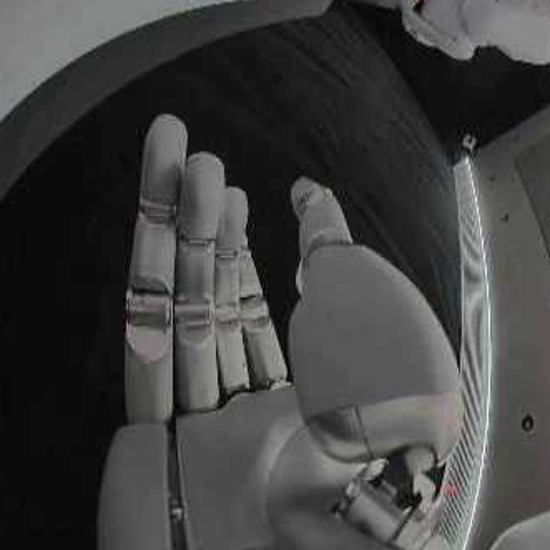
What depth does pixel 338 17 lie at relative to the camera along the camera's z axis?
138.8 cm

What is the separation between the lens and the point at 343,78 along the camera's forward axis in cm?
115.0

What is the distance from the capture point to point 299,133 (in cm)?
85.9

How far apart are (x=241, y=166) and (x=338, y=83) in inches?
35.42

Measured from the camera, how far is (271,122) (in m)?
0.79

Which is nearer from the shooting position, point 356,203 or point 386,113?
point 356,203

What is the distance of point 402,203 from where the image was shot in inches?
47.10

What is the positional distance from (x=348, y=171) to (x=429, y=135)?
1.88 m

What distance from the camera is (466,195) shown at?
1.94 meters

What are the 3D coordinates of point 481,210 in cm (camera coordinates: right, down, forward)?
(212.3, -50.4, 164.6)

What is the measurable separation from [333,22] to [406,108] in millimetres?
952

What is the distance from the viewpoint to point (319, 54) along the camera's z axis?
3.553 feet

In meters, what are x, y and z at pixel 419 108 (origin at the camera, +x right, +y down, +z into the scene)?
(1.677, -1.541, 1.957)

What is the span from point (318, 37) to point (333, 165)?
899 millimetres

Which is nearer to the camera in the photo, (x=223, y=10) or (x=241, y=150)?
(x=223, y=10)

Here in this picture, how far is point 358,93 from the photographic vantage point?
1.20m

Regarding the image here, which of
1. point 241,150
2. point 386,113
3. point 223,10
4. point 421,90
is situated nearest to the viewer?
point 223,10

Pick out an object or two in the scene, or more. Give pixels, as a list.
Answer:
- board [63, 10]
